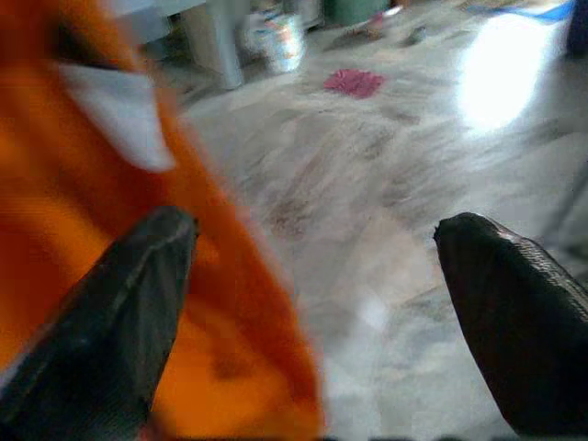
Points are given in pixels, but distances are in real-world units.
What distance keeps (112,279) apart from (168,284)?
0.016 meters

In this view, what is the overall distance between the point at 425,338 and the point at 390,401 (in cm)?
17.7

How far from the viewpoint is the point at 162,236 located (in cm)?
8.0

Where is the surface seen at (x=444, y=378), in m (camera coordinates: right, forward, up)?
(0.344, 0.846, -0.367)

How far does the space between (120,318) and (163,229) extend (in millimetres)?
27

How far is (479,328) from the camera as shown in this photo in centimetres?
8.1

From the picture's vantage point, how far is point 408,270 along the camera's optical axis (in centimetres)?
103.5

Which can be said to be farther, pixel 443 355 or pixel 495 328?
pixel 443 355

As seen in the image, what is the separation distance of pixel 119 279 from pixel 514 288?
0.072 metres

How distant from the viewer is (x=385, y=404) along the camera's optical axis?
82.2 centimetres

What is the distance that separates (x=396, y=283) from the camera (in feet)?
3.318

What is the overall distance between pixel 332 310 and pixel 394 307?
162 mm

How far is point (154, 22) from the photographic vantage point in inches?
21.79

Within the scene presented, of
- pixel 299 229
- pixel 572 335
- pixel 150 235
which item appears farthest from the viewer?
pixel 299 229

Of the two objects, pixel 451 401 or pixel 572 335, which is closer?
pixel 572 335

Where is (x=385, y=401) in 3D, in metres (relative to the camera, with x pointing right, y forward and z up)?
(0.205, 0.826, -0.409)

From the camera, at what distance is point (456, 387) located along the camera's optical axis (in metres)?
0.831

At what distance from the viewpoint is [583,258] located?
3.295ft

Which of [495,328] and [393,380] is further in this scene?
[393,380]

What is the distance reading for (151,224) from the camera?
0.085m

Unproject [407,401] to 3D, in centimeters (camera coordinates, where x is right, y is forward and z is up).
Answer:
(25.3, 82.1, -40.9)

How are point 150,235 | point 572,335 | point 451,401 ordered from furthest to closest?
point 451,401 → point 150,235 → point 572,335
